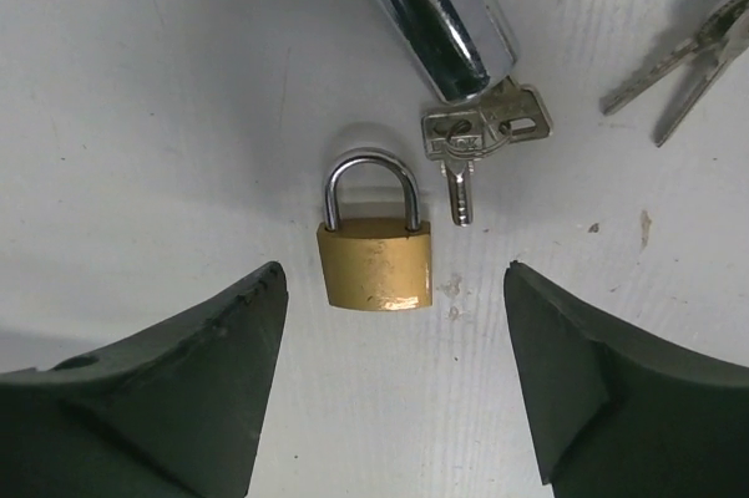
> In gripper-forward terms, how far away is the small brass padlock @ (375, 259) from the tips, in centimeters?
0.7 centimeters
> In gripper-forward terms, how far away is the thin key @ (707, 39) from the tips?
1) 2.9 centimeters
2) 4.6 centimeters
1
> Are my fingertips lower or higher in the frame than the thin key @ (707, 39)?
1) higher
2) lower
2
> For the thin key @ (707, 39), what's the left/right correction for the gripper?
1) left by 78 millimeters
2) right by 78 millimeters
2
